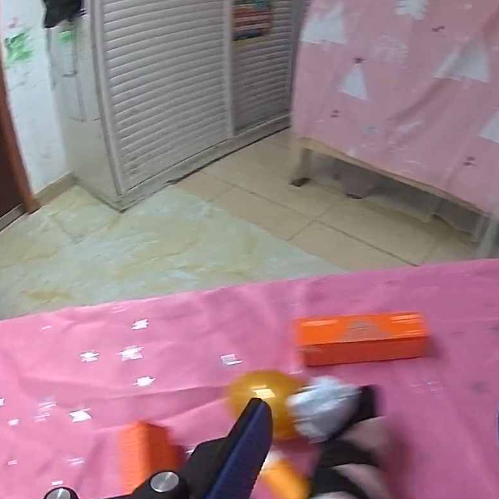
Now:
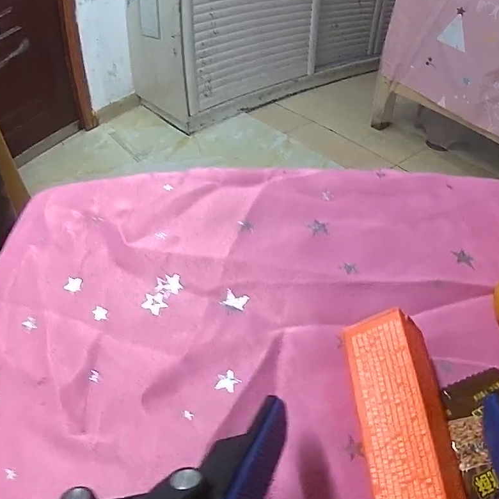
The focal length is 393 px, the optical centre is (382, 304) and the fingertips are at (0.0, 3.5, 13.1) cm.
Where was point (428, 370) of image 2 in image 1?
[168, 455]
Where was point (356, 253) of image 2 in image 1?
[152, 369]
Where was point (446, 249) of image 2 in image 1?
[217, 357]
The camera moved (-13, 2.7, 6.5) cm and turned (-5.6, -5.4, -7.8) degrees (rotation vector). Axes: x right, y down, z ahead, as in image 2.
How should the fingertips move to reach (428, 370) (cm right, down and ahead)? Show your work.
In image 1: (168, 455)
Lens distortion: too large to triangulate
Depth by eye: about 14.2 cm
Right of the camera = (x - centre x) * depth / focal length = (428 - 382) * 14.2 / 393 = 1.7 cm
Down from the camera = (y - centre y) * depth / focal length = (370 - 304) * 14.2 / 393 = 2.4 cm
Offset = (right, down, depth) - fingertips = (1.7, 2.4, 14.2) - (0.0, 3.5, 13.1) = (1.7, -1.1, 1.1) cm
Between the fingers? maybe
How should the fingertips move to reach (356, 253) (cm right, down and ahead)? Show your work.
In image 1: (152, 369)
Lens distortion: too large to triangulate
Depth by eye: about 19.4 cm
Right of the camera = (x - centre x) * depth / focal length = (356 - 382) * 19.4 / 393 = -1.3 cm
Down from the camera = (y - centre y) * depth / focal length = (253 - 304) * 19.4 / 393 = -2.5 cm
Offset = (right, down, depth) - fingertips = (-1.3, -2.5, 19.4) - (0.0, 3.5, 13.1) = (-1.3, -6.0, 6.3) cm
Between the fingers? no
